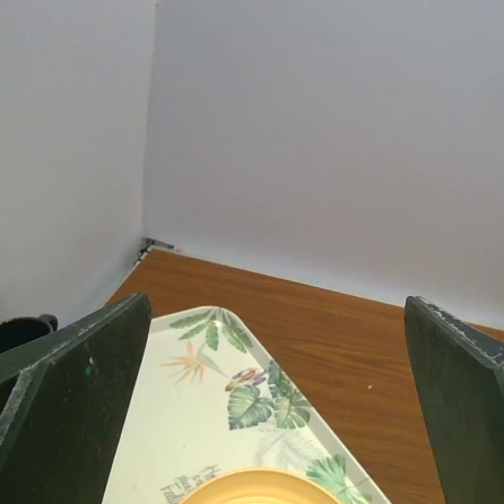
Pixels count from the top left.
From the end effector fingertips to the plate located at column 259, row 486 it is 339 mm.
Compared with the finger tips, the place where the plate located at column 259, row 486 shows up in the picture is lower.
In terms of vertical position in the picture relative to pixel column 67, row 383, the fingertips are further up.
